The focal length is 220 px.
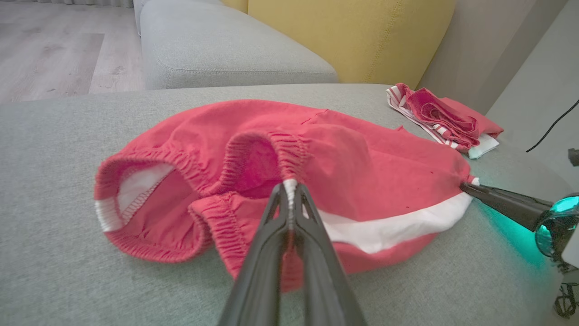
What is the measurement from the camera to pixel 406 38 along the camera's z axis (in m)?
0.657

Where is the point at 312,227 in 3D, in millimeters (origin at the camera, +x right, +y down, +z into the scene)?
(8, 20, 81)

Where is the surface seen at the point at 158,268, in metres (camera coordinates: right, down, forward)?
(-0.080, 0.059, 0.134)

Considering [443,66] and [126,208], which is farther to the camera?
[443,66]

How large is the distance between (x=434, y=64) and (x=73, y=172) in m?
1.038

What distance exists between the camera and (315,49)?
869mm

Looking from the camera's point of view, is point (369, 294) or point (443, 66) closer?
point (369, 294)

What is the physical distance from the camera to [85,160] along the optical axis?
0.600 ft

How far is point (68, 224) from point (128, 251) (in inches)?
2.13

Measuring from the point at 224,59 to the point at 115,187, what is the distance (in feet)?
1.719

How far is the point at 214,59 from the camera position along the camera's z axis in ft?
1.798

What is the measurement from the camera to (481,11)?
65.6 centimetres

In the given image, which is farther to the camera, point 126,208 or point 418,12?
point 418,12

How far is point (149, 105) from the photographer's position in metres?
0.273

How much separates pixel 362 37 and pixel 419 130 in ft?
1.599

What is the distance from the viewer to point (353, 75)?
2.450 ft

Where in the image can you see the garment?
[272,154]

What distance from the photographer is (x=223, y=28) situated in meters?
0.730
